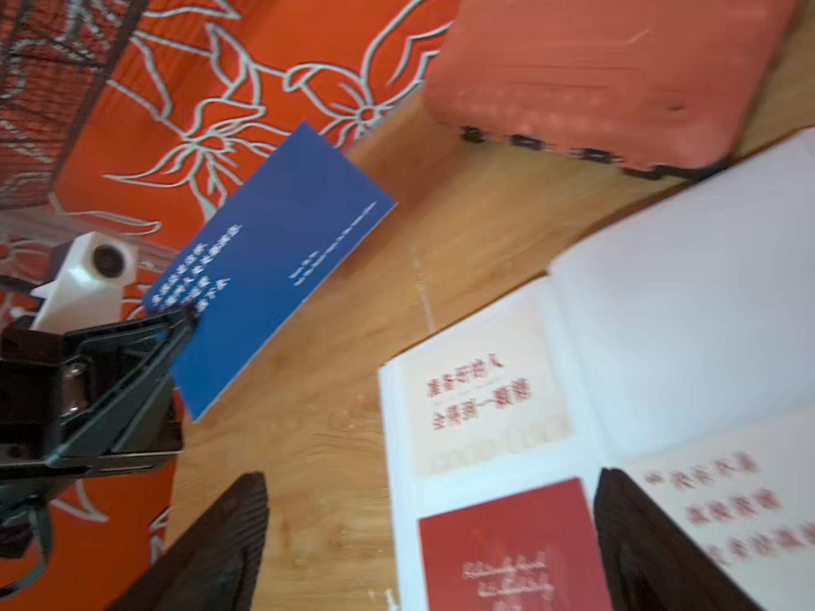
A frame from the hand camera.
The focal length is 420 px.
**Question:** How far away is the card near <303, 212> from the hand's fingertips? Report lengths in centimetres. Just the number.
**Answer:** 19

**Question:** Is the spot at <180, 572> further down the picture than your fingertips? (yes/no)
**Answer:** yes

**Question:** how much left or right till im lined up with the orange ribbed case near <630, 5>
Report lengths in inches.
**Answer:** 5 to the right

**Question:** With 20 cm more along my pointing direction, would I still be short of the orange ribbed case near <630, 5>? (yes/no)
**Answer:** yes

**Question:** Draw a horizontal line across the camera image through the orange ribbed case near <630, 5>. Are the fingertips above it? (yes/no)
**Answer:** no

